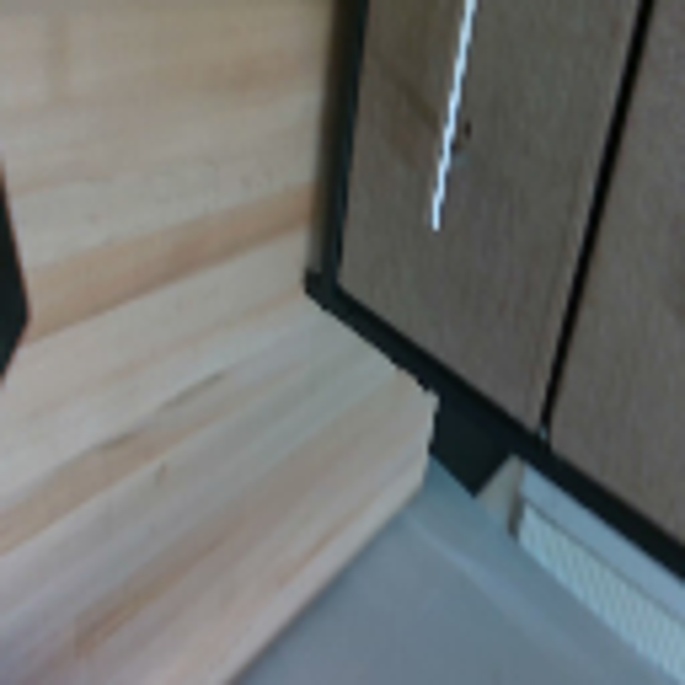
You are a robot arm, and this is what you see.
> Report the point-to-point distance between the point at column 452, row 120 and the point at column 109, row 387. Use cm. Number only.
28.1
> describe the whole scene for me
Close, slightly blurry view of light striped wood on the left meeting darker grey-brown wood panels on the right, with black edging between them. A smooth grey-blue surface sits at the bottom, with a pale ridged strip at the lower right. There's also a thin bright white line at the top, over the darker panel.
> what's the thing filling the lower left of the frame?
It's a slab of light wood with visible grain, like a butcher-block board or countertop.
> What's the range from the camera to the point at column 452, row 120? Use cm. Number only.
46.8
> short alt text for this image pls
Blurry close-up of light wood beside dark wood panels
